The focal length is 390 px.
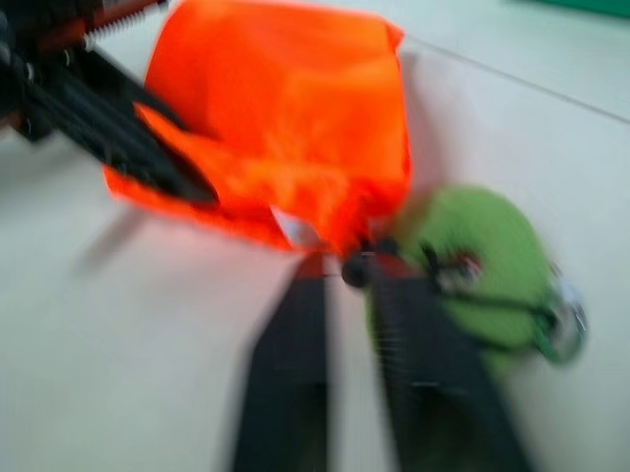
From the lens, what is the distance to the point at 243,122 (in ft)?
0.518

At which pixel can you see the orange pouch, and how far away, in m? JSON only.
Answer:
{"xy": [285, 128], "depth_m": 0.151}

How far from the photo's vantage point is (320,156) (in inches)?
5.73

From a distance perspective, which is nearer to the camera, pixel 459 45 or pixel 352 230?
pixel 352 230

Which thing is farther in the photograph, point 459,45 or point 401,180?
point 459,45

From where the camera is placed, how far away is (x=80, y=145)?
149mm

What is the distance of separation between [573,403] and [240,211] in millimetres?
124

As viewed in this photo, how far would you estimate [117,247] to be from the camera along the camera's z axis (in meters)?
0.172

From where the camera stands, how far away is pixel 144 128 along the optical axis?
0.139m

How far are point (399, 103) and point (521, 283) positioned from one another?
88 mm

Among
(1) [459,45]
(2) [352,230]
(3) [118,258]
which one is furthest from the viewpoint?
(1) [459,45]

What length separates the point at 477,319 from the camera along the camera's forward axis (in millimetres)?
123

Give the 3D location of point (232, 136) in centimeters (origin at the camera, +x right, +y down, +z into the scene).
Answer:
(-3.2, -4.1, 15.8)

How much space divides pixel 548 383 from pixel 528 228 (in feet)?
0.166

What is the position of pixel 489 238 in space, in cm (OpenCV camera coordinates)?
(6.2, 0.1, 13.4)

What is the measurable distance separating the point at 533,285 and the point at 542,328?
1.4cm

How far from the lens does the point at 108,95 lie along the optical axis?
5.69 inches

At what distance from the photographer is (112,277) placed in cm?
16.2
